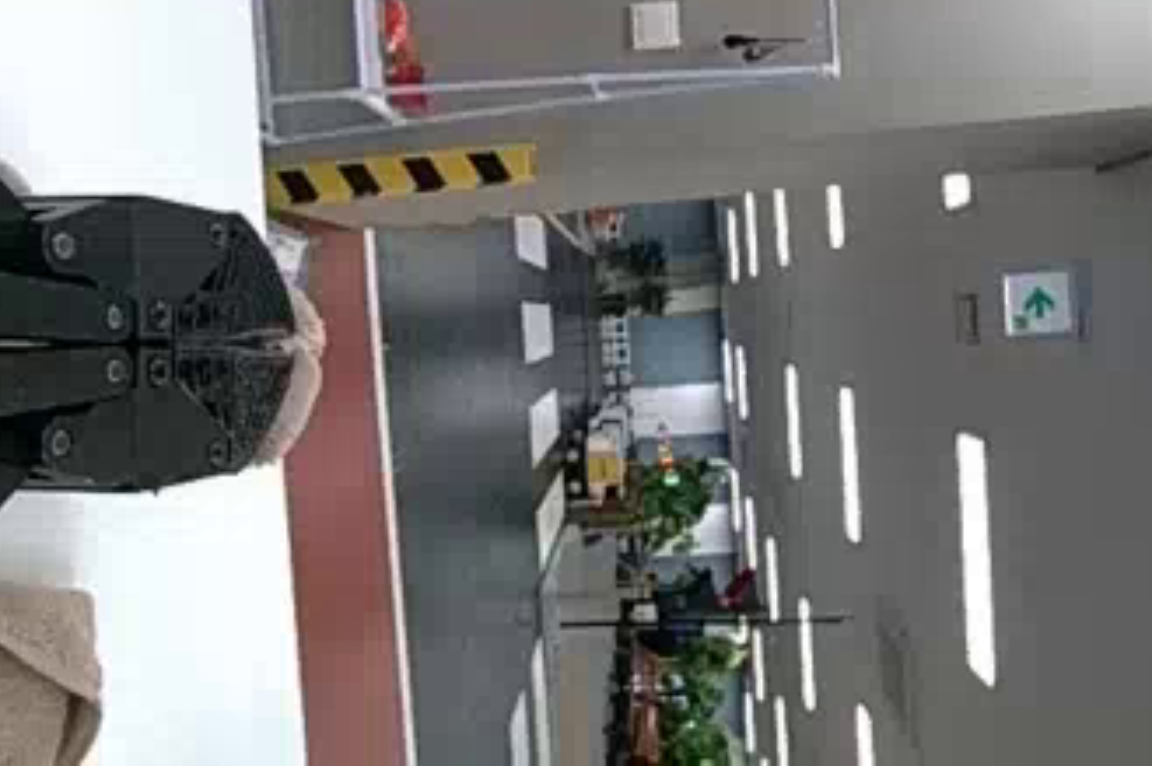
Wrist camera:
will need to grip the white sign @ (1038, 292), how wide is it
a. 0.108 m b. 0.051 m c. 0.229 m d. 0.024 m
c
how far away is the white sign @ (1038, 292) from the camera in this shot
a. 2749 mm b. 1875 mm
a
